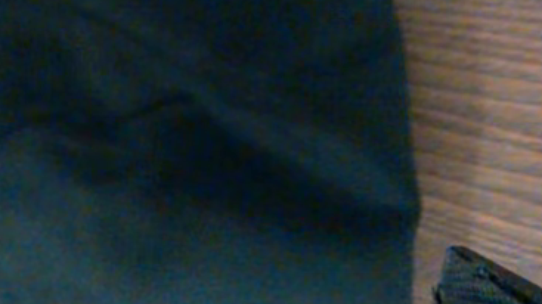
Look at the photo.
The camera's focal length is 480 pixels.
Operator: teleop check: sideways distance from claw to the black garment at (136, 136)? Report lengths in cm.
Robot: left 2.0 cm
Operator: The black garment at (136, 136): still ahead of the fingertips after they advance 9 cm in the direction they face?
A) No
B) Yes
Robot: A
